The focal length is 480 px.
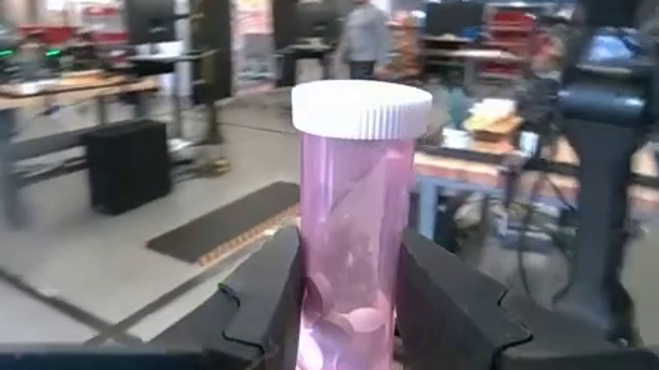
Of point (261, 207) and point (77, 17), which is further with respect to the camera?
point (77, 17)

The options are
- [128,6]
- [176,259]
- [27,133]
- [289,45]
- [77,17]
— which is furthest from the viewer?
[289,45]

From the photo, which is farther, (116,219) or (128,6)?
(128,6)

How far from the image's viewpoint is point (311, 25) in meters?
5.43

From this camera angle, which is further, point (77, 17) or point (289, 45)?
point (289, 45)

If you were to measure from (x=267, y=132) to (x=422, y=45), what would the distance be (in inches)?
75.95

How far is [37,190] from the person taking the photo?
352.4cm

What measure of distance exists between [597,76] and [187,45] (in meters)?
4.00

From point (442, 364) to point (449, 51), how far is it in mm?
5394

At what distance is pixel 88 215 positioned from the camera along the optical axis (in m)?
3.14

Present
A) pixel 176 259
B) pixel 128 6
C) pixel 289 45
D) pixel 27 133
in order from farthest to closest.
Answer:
pixel 289 45 > pixel 128 6 > pixel 27 133 > pixel 176 259

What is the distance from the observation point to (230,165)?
13.748 feet

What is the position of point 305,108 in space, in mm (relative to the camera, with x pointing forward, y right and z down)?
(81, -4, -13)

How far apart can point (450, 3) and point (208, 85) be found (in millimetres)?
2657

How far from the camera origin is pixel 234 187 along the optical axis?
12.140ft

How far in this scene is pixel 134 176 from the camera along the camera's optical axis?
10.534 feet

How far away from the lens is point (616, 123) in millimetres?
434

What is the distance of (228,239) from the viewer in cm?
289.9

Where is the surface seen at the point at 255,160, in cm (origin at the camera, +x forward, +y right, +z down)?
(436.0, -68.0, -22.5)

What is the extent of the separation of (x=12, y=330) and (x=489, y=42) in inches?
186.17

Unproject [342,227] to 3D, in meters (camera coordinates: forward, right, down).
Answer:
(0.089, 0.002, 0.008)

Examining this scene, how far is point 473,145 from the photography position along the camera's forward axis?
1.76m

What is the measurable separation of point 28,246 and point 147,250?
0.71 meters
